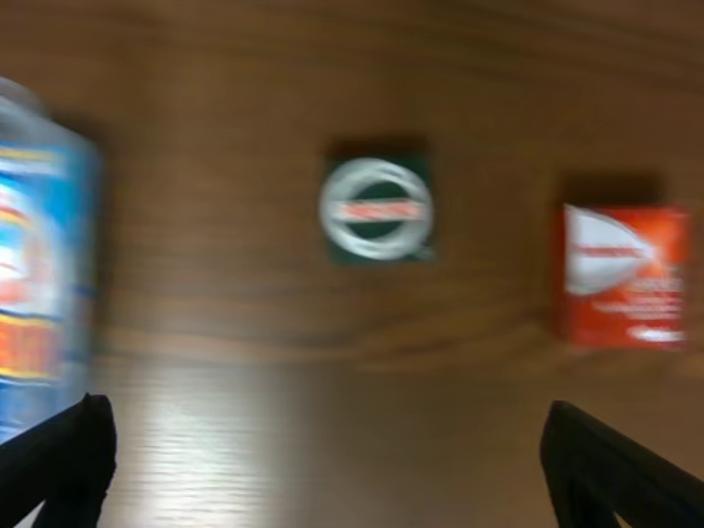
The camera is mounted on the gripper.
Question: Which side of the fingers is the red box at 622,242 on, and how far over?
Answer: 175 millimetres to the right

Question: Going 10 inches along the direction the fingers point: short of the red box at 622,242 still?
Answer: no

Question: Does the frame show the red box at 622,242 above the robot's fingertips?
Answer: yes

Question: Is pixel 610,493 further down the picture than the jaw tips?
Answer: yes

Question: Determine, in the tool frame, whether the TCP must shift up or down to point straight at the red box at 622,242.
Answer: down

